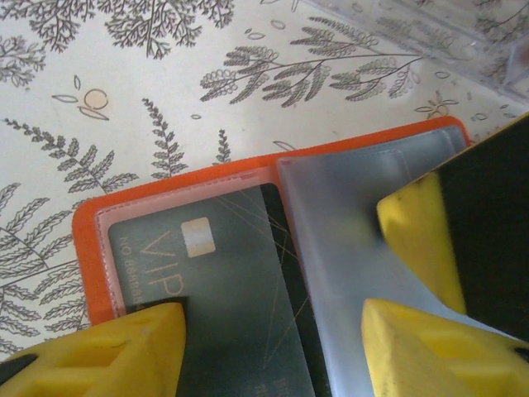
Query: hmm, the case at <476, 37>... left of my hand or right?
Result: Right
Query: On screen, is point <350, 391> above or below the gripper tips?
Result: Below
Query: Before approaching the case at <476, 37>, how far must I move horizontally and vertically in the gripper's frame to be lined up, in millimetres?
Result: Right 88mm / up 74mm
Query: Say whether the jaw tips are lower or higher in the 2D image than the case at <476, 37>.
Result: Lower
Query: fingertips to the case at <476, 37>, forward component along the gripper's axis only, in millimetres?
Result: 85mm
